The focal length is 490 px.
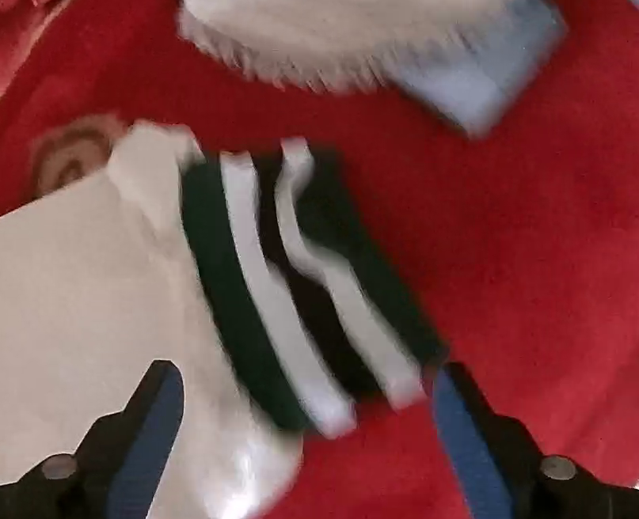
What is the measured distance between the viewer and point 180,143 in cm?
18.0

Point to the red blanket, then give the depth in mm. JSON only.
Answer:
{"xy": [587, 261], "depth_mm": 152}

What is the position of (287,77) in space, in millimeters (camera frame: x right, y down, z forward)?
(-12, -68, 174)

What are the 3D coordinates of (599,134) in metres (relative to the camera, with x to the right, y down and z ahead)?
(0.101, -0.044, 0.151)

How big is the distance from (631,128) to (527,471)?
5.33 inches

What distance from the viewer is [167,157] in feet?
0.591

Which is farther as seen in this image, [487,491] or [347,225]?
[347,225]

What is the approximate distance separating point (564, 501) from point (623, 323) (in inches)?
4.20

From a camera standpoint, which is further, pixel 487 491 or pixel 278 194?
pixel 278 194

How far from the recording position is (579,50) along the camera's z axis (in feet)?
0.495

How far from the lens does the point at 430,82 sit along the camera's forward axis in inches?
6.04

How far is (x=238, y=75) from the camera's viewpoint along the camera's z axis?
180mm

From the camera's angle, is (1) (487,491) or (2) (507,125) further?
(2) (507,125)

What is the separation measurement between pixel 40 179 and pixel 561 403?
0.235 metres

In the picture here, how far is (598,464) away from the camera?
0.148 m

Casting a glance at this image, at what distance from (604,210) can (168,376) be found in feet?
0.490

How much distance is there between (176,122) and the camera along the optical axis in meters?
0.185

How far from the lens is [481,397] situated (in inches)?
3.94
